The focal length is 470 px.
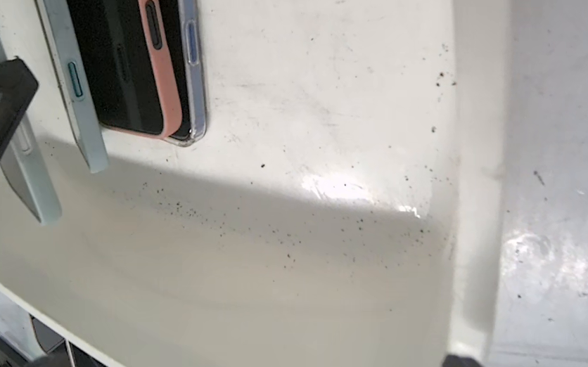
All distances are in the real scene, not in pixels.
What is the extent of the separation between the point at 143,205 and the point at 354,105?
0.171m

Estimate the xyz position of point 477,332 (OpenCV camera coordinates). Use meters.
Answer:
(0.039, 0.029, 0.112)

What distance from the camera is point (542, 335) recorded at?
0.193 meters

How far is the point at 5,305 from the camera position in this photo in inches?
21.98

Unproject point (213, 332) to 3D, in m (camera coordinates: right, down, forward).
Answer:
(-0.038, 0.061, 0.223)

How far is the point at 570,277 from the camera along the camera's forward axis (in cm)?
17.7

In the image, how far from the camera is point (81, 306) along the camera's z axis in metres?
0.260

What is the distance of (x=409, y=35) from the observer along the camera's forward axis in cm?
16.9

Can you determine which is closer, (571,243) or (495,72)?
(495,72)

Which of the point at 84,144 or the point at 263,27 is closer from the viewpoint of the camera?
the point at 263,27

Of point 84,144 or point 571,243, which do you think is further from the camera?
point 84,144

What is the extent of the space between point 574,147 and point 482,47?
0.093m

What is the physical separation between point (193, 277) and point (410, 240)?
0.379 feet

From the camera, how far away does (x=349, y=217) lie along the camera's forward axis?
21.7 cm

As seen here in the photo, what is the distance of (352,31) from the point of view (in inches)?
7.04

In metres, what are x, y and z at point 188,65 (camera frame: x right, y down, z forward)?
(-0.051, -0.053, 0.218)

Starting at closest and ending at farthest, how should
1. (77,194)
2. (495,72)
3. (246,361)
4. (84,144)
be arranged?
(495,72)
(246,361)
(84,144)
(77,194)

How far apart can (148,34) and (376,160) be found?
11.4cm

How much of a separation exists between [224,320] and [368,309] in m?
0.067

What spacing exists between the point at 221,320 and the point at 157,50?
0.120 metres

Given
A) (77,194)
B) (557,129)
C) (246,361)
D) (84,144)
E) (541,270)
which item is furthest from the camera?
(77,194)

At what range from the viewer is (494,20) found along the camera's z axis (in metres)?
0.082

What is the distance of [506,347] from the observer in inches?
8.03
